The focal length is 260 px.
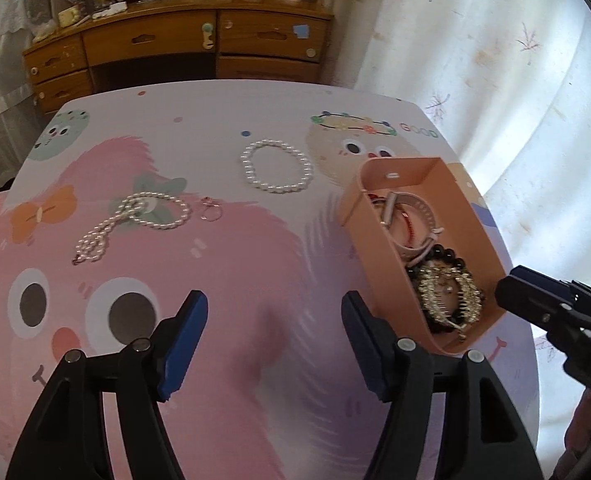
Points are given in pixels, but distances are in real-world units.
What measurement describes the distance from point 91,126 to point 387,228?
38.7 centimetres

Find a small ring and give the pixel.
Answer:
(212, 212)

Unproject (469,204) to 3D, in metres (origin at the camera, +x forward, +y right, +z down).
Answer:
(0.219, 0.183, -0.033)

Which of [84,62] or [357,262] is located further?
[84,62]

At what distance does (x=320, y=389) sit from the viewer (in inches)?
6.32

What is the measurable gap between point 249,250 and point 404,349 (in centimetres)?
15.2

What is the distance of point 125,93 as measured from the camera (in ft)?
0.937

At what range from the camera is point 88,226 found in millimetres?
179

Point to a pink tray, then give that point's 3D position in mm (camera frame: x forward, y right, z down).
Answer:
(369, 229), at (194, 58, -8)

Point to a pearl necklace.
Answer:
[120,215]

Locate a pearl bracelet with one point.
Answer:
[276, 166]

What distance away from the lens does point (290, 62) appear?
0.685 m

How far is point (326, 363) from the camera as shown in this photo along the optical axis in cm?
17.1

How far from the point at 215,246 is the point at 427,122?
1.395ft

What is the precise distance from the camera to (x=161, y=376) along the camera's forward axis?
6.1cm

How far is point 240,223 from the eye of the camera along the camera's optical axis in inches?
8.42

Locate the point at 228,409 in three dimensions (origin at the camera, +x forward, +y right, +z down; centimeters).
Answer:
(14.1, -4.3, 11.8)

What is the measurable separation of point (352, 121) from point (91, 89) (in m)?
0.972

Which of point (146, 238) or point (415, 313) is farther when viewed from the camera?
point (146, 238)

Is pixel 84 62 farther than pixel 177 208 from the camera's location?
Yes

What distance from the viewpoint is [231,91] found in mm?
315
